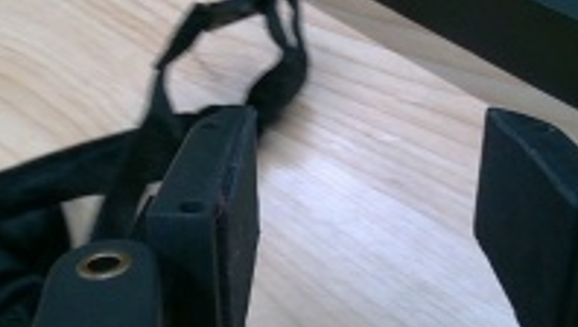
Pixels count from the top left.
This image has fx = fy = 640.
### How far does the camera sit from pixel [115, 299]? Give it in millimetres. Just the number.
65

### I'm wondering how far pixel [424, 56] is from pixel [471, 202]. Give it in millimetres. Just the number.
51

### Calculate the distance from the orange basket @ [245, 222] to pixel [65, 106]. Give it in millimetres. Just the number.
not in view

